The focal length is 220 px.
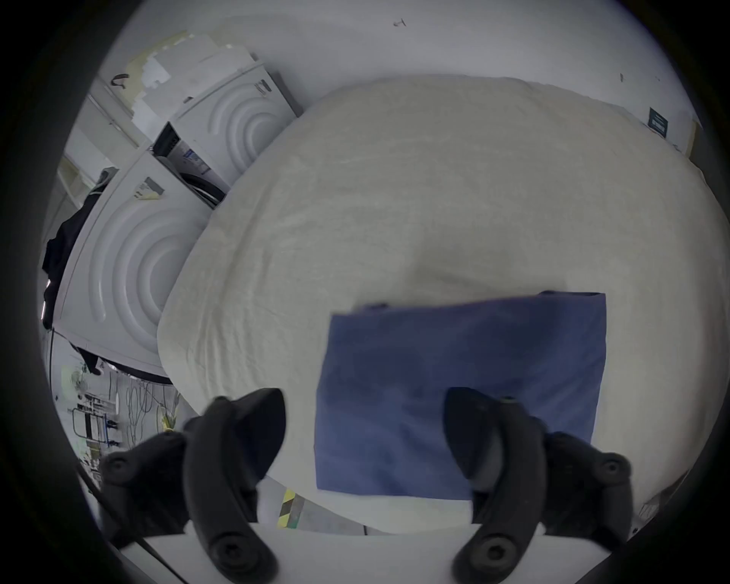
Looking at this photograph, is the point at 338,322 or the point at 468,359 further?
the point at 338,322

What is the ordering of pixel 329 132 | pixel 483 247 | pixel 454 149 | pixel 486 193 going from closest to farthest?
pixel 483 247 → pixel 486 193 → pixel 454 149 → pixel 329 132

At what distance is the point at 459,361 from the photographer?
16.7 centimetres

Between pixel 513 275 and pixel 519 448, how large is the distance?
0.591 ft

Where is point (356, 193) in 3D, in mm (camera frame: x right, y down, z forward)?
(-13, -147, 297)

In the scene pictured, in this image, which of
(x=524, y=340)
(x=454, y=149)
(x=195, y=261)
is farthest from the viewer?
(x=195, y=261)

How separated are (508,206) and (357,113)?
0.486 meters

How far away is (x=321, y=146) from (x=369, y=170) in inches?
7.64

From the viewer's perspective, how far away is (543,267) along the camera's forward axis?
0.173 meters

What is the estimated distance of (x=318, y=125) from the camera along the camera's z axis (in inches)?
19.23

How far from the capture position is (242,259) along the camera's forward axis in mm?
328

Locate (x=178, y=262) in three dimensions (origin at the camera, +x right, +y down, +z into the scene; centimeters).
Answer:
(-56.5, -9.1, 48.6)

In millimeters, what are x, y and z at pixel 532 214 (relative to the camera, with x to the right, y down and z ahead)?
(198, -93, 195)

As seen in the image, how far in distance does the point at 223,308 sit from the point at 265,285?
0.094m

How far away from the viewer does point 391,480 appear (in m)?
0.147

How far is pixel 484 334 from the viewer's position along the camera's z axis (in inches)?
6.63

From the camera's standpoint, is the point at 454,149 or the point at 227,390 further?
the point at 454,149

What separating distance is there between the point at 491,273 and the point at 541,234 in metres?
0.087

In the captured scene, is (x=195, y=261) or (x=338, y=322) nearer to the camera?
(x=338, y=322)

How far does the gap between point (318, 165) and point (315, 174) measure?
1.29 inches

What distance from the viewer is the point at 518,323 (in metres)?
0.161

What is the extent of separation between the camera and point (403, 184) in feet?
0.899

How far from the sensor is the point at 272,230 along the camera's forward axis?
0.330 meters
